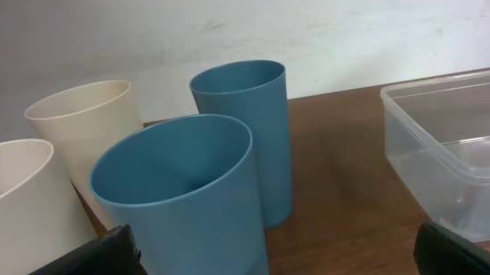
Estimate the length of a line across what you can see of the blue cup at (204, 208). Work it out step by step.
Real span ≈ 8.1 cm
Edge pixels: (113, 219), (259, 202)
Apparent span = √((259 - 113)² + (219 - 202)²) = 147 px
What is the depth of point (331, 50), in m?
0.605
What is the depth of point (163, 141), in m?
0.215
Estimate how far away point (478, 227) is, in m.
0.264
